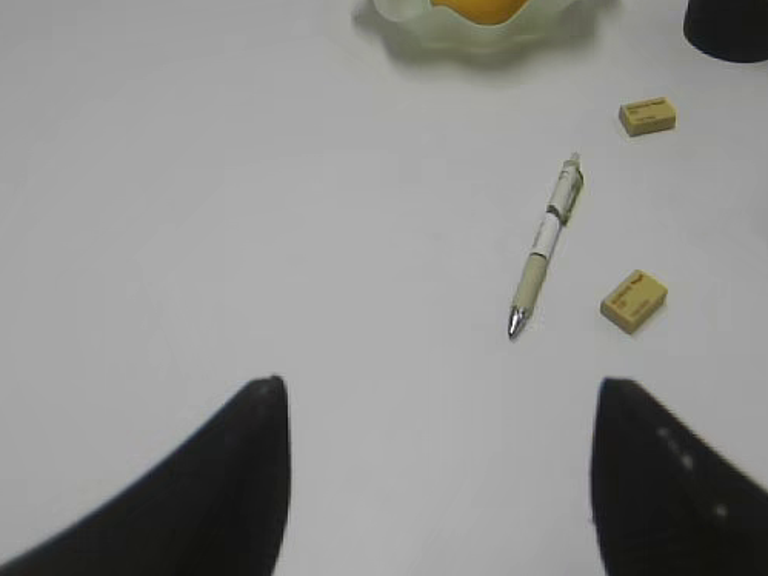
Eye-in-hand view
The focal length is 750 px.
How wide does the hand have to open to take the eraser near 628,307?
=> About 2.1 cm.
